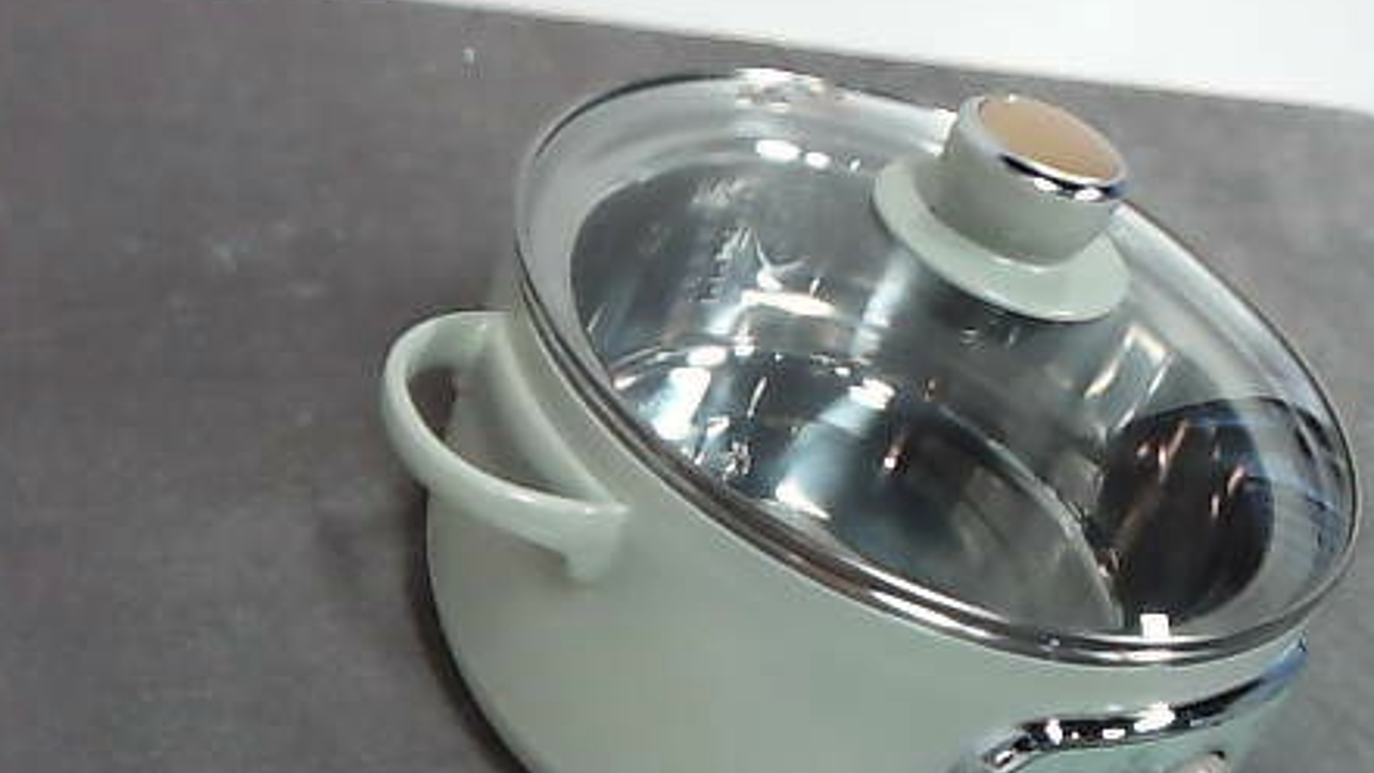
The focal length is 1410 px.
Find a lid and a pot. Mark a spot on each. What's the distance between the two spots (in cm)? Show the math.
Lid: pixel (998, 459), depth ~ 46.7 cm
Pot: pixel (867, 472), depth ~ 47.5 cm
Gap across the image ~ 4.3 cm
Depth gap = 47.5 - 46.7 = 0.8 cm
Straight-line distance = sqrt(gap across the image**2 + depth gap**2) = sqrt(4.3**2 + 0.8**2) = 4.4 cm
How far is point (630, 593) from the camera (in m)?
0.323
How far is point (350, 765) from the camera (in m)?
0.390
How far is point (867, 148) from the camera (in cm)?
45.2
